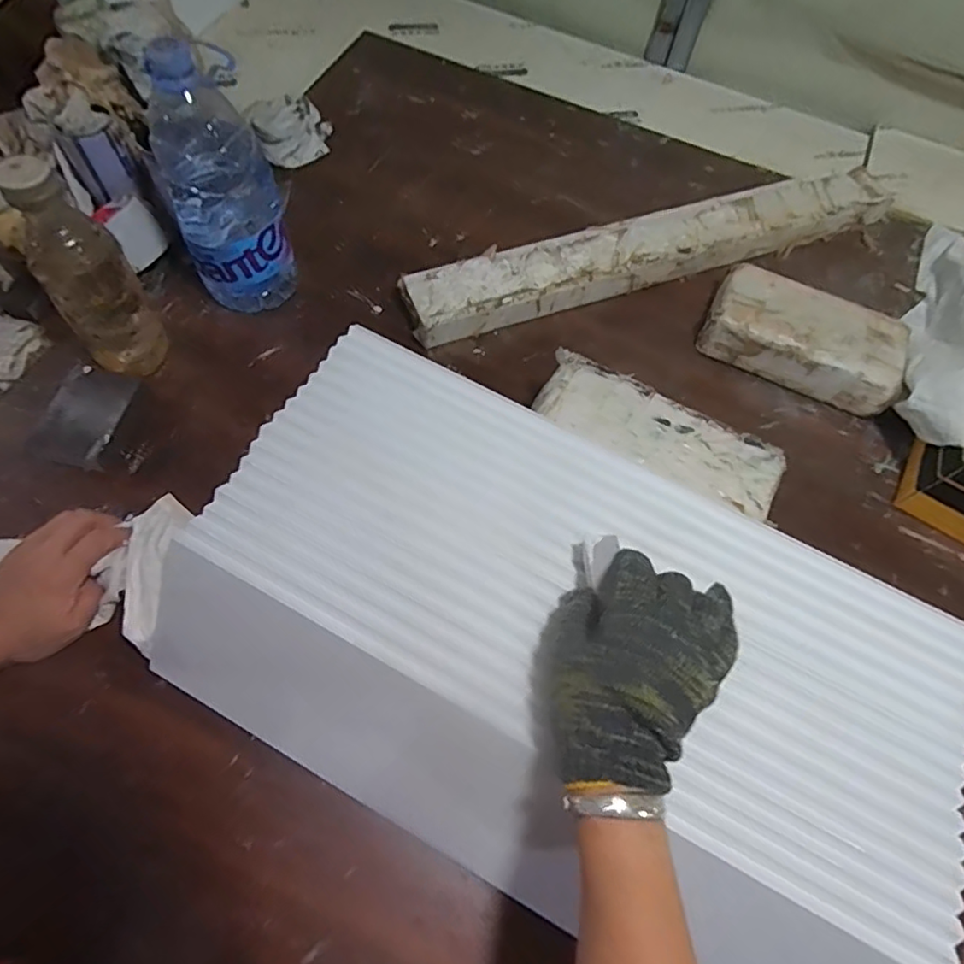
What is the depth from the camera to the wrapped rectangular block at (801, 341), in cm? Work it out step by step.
Edge pixels: (710, 303), (903, 377)
Physical size parallel to the image plane: about 24.0 cm
Apparent size = sqrt((903 - 710)^2 + (377 - 303)^2) = 207 px
Focal length: about 580 px
Distance from the camera = focal length * physical size / apparent size = 580 * 24.0 / 207 = 67.2 cm
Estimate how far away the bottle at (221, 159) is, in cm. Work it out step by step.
Edge pixels: (167, 38), (266, 310)
Physical size parallel to the image plane: about 28.2 cm
Apparent size = sqrt((266 - 167)^2 + (310 - 38)^2) = 289 px
Distance from the camera = focal length * physical size / apparent size = 580 * 28.2 / 289 = 56.6 cm
